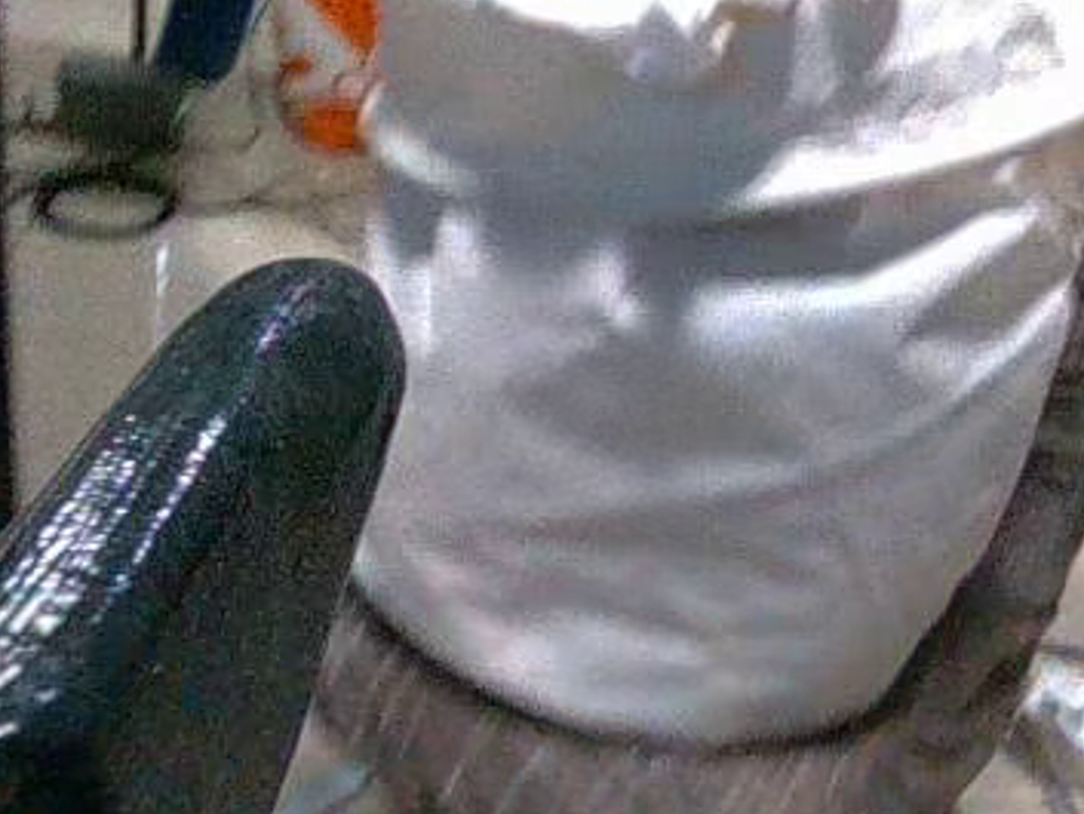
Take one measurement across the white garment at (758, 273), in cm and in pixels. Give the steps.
Actual size ~ 30.2 cm
Edge pixels: (370, 265), (1070, 281)
Apparent size = sqrt((1070 - 370)**2 + (281 - 265)**2) = 700 px
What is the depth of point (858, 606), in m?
0.534
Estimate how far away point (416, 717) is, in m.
0.575
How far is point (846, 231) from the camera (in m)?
0.464
